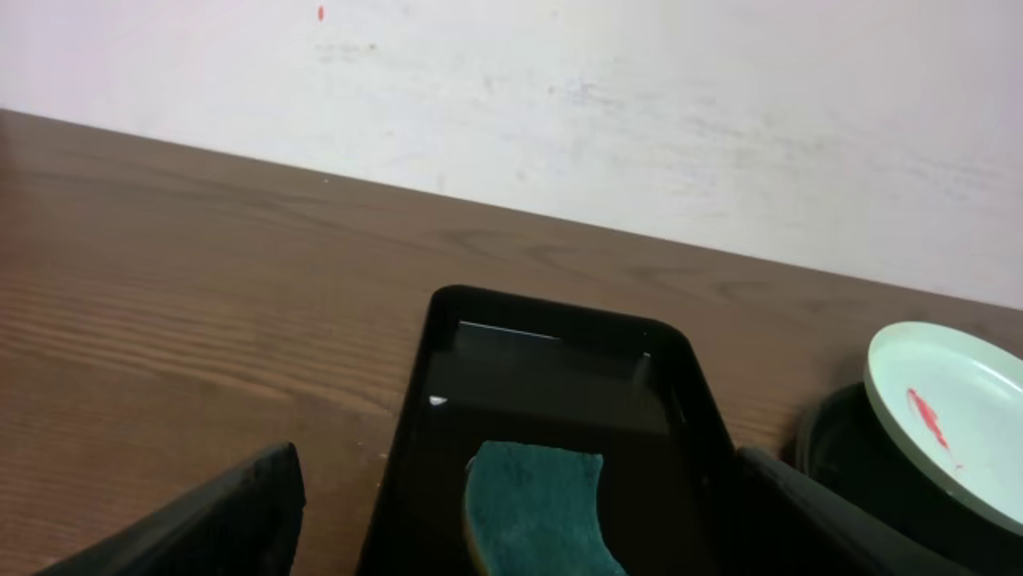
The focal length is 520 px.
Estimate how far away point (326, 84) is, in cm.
54.2
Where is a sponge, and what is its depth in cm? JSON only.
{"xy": [531, 487], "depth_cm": 25.7}
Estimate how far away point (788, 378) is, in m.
0.43
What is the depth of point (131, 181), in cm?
48.2
